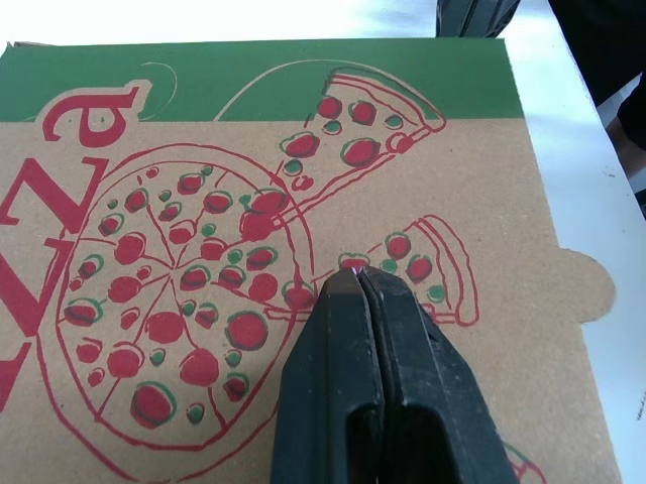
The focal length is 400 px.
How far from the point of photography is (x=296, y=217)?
11.7 cm

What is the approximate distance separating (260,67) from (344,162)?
0.058 meters

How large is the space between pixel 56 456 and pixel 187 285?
0.047 metres

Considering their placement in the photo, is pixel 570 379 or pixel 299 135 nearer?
pixel 570 379

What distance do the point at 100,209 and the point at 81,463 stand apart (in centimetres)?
7.4

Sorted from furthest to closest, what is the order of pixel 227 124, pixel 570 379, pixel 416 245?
pixel 227 124 → pixel 416 245 → pixel 570 379

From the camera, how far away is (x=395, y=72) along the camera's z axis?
0.141 meters

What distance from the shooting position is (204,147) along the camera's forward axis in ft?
0.443

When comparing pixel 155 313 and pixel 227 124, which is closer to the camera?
pixel 155 313

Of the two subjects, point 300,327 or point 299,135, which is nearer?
point 300,327

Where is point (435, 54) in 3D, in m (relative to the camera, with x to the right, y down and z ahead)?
(0.039, -0.069, 0.143)

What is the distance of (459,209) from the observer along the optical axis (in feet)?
0.368

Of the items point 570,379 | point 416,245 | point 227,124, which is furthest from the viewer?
point 227,124

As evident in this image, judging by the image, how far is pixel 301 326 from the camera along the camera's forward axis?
10.0cm

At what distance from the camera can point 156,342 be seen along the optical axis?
3.97 inches

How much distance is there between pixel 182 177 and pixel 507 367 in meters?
0.108

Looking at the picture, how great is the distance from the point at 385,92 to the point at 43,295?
0.122 meters

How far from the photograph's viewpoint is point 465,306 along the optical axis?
0.320 feet

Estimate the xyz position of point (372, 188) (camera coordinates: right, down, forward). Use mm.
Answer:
(14, -17, 120)

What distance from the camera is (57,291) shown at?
0.110 meters

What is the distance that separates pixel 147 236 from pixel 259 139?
48 mm

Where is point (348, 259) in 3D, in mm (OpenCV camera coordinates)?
(6, 4, 108)

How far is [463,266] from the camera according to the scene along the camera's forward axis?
0.103 metres
